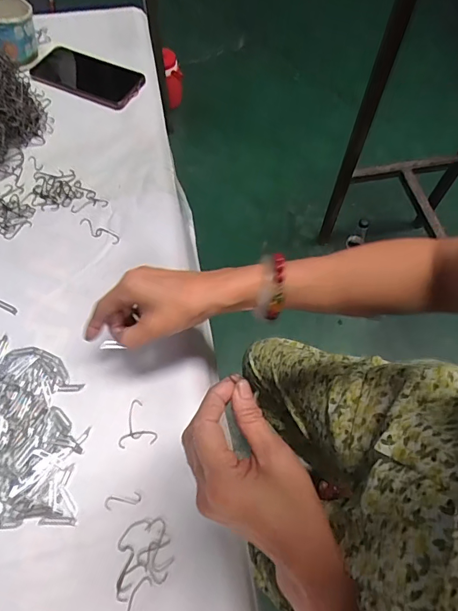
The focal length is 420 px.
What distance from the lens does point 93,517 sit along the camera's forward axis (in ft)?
1.29

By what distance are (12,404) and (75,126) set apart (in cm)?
40.1

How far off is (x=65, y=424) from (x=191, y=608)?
0.20 metres

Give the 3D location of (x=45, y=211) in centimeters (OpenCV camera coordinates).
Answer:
(-23.4, -12.1, 54.5)

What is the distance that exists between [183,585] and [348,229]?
1.66 m

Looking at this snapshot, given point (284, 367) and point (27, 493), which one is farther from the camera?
point (284, 367)

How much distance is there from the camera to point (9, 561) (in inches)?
14.94

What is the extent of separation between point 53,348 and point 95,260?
0.384 ft

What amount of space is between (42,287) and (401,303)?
0.40 metres

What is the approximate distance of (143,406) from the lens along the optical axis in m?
0.43

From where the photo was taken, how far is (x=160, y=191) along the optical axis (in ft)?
1.82

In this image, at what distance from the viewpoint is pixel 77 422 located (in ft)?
1.41

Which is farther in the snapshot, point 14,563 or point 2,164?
point 2,164

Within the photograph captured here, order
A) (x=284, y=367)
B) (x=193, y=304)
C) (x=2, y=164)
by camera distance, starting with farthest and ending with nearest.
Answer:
(x=284, y=367), (x=2, y=164), (x=193, y=304)

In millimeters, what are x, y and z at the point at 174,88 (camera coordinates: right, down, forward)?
(-222, -896, 1710)

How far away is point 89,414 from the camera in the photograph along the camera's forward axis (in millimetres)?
433

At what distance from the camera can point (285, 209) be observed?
1.67 metres

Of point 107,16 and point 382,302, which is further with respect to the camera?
point 107,16

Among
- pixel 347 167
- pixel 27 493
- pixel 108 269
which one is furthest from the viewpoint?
pixel 347 167

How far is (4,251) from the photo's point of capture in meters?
0.52

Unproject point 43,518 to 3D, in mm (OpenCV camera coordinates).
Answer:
(-168, 193, 393)

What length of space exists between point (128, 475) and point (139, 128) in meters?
0.47

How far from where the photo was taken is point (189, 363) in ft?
1.48
